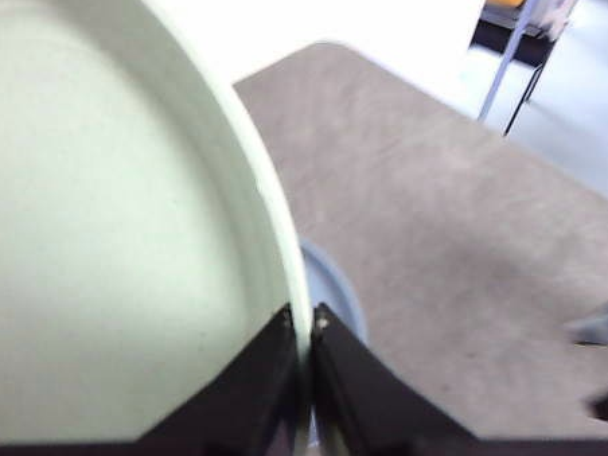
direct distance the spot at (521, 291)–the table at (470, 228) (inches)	4
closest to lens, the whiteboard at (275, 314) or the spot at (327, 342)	not in the image
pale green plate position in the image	(54, 215)
